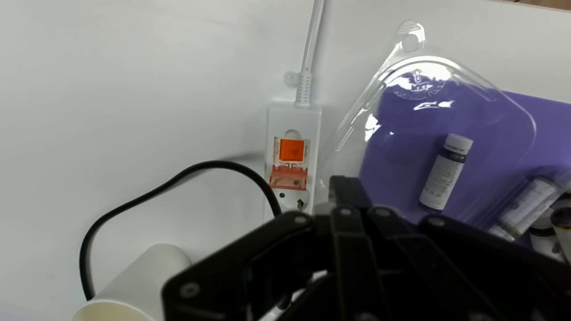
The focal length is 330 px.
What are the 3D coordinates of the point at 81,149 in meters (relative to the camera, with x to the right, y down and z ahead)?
(-0.222, -0.014, 0.353)

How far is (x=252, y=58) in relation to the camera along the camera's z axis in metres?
0.309

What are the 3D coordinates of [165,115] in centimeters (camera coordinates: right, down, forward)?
(-12.5, -4.8, 33.3)

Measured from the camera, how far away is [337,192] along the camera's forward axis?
150 mm

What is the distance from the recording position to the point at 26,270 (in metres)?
0.415

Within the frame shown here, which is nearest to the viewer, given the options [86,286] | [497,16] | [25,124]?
[497,16]

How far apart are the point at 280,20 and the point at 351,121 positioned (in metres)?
0.116

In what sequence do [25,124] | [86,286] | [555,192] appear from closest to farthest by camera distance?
[555,192] < [25,124] < [86,286]

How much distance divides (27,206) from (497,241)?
463 mm

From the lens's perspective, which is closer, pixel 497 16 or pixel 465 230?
pixel 465 230

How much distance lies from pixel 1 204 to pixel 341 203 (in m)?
0.435

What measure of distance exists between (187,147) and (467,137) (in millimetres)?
282

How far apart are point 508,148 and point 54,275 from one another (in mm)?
542

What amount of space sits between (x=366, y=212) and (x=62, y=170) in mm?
365

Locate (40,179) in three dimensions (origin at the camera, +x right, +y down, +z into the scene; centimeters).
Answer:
(-27.9, 1.9, 36.9)

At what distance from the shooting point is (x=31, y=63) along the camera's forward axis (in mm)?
326

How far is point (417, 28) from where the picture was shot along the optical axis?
291 mm

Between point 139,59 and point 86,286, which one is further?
point 86,286

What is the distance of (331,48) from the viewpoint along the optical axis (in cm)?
30.3

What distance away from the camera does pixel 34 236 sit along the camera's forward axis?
396mm

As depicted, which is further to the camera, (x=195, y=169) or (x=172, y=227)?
(x=172, y=227)

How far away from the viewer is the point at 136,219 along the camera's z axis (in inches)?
14.89

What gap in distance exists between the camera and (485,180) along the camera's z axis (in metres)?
0.332
